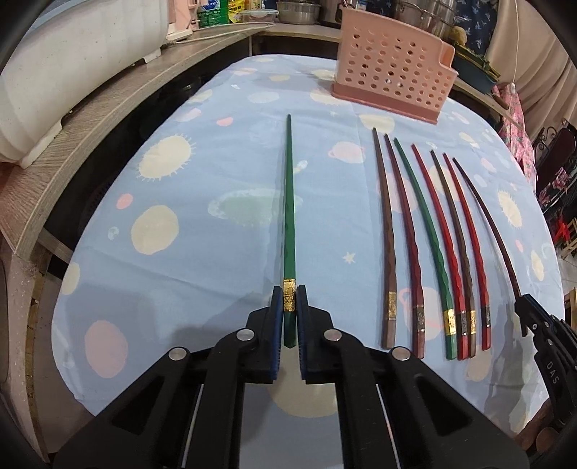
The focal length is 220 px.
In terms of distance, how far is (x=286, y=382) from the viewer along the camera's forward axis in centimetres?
11.2

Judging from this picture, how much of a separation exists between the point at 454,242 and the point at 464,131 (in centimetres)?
29.1

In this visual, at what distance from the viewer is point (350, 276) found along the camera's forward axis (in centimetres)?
14.8

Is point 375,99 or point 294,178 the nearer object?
point 294,178

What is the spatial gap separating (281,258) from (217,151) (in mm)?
131

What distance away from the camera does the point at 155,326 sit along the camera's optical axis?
12.1 centimetres

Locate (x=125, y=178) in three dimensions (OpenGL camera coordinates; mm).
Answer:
(-176, 59, -185)

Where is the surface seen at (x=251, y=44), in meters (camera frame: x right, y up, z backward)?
(-0.124, 0.613, -0.515)

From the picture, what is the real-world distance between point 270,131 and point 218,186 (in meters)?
0.091

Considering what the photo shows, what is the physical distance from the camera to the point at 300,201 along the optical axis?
0.177 m

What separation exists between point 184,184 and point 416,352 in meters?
0.230

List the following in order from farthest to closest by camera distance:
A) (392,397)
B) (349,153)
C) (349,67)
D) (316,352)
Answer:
(349,67)
(349,153)
(316,352)
(392,397)

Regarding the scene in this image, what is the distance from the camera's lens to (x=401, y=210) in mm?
178

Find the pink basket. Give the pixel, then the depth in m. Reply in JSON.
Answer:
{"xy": [393, 69], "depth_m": 0.217}

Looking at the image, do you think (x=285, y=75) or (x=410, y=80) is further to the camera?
(x=285, y=75)

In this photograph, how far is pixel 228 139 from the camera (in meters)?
0.214

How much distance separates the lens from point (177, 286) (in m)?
0.137

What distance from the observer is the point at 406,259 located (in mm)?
155
